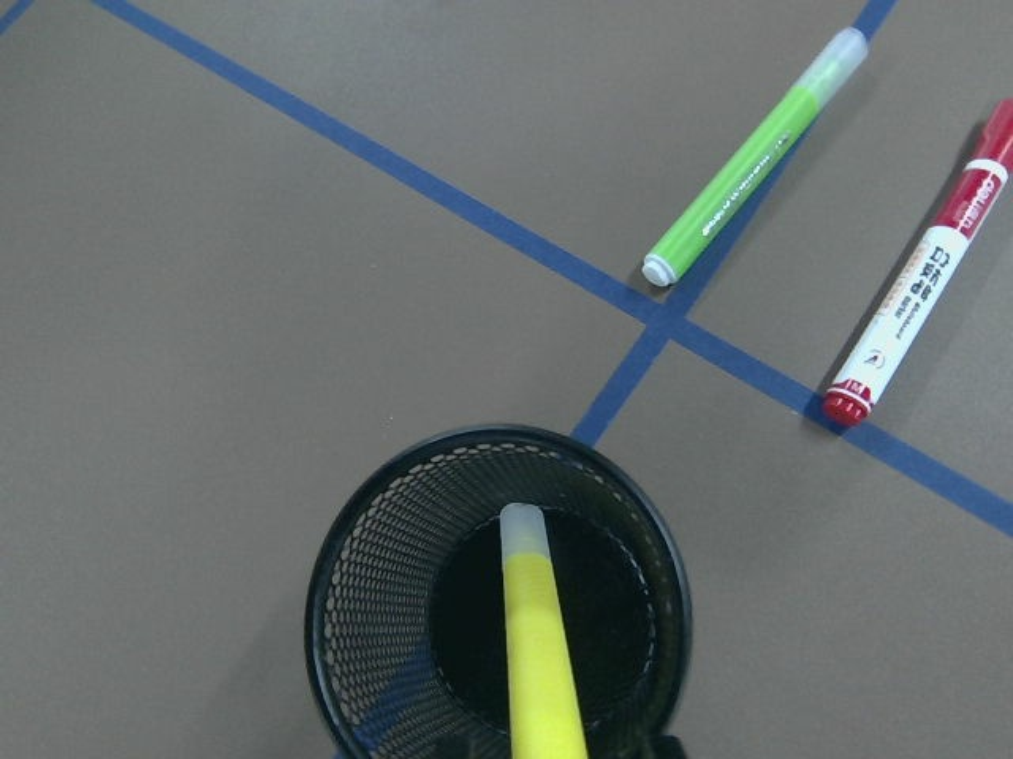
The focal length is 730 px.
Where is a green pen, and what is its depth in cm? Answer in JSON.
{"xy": [758, 160], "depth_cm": 28.6}
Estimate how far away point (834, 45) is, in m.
0.30
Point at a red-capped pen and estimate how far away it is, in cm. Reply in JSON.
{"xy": [917, 275], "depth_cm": 26.0}
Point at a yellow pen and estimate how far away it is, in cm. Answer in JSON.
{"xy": [538, 647], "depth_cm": 17.8}
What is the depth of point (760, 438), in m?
0.26
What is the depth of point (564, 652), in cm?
18.0
